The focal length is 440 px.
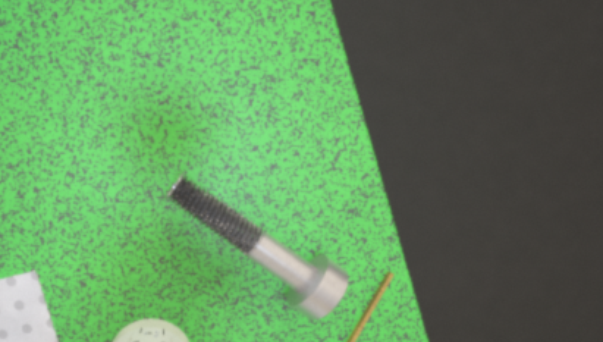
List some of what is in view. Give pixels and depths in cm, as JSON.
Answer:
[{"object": "bolt", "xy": [305, 278], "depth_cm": 26.7}]

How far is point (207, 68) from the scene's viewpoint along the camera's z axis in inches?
10.85

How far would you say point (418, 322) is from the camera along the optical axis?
0.32m

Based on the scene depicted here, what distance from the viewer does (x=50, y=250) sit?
0.824 ft

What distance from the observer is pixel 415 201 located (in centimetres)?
114.5

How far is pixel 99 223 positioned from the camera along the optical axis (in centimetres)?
25.9
